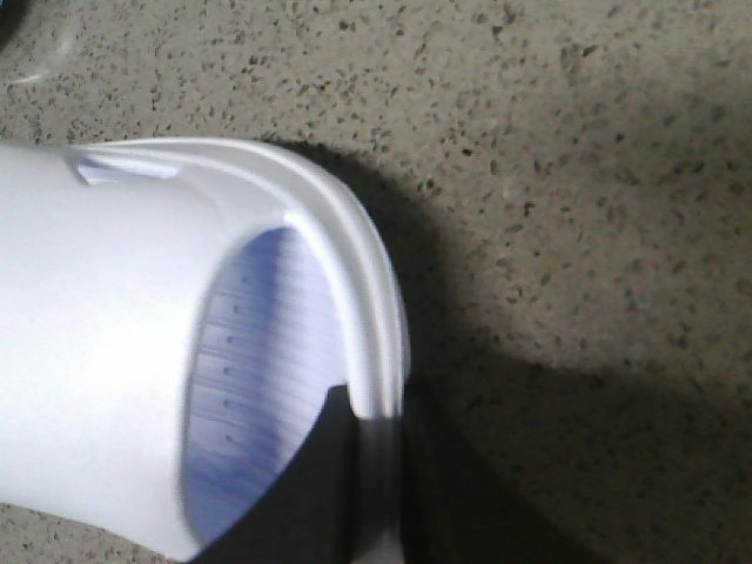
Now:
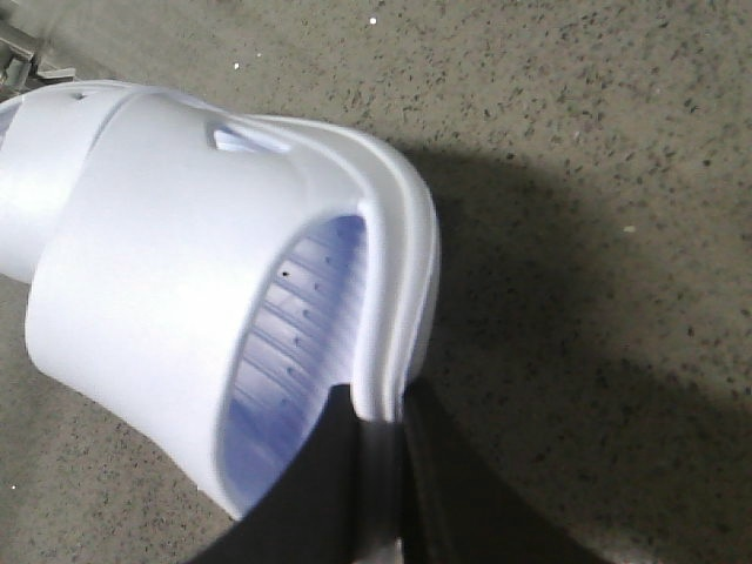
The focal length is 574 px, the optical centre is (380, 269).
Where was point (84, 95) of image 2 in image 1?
out of view
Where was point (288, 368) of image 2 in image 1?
moved
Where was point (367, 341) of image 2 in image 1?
moved
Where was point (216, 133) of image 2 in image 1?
moved
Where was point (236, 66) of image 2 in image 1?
out of view
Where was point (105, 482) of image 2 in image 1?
out of view
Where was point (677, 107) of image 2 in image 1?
out of view
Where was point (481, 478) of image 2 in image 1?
on the gripper
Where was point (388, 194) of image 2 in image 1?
moved
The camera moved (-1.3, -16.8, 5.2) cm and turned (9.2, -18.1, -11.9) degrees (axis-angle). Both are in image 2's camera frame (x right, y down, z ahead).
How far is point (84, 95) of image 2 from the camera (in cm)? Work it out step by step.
Same point in image 1: out of view, so can't triangulate
Depth by eye ≈ 17.6 cm
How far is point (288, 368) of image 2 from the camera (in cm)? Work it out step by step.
Same point in image 1: it moved, so can't triangulate
Depth by eye ≈ 14.9 cm
